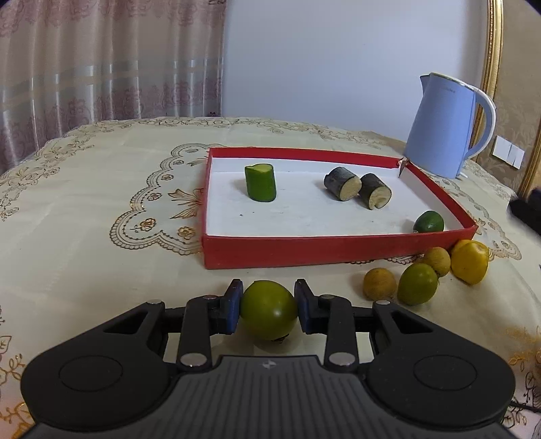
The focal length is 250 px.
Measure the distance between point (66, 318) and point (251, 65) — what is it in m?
1.313

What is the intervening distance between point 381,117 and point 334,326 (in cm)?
123.9

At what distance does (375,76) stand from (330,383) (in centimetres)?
124.8

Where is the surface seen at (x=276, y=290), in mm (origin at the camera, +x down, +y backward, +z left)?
(35, -130, -4)

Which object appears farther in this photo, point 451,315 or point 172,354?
point 451,315

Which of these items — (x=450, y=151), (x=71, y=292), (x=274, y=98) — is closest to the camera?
(x=71, y=292)

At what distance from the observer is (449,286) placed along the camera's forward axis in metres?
0.201

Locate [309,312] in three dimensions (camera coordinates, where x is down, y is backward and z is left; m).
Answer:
(0.039, -0.106, -0.018)

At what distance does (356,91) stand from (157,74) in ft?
2.930

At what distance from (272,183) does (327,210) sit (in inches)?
2.74

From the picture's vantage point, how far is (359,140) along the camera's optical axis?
567 millimetres

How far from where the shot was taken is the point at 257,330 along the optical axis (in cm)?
12.4

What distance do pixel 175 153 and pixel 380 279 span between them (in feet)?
1.180

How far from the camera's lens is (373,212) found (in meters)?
0.291

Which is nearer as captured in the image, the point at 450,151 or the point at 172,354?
the point at 172,354

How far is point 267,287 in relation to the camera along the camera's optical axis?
0.132 metres

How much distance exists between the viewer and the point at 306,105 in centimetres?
114.7

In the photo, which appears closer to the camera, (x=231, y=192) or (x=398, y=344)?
(x=398, y=344)

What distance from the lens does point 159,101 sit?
888 millimetres

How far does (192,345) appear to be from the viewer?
0.216 feet

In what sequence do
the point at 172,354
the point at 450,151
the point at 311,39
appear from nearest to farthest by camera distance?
the point at 172,354, the point at 450,151, the point at 311,39

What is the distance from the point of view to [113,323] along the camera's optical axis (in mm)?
73

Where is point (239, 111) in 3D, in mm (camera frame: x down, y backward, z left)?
(-611, -1266, 157)
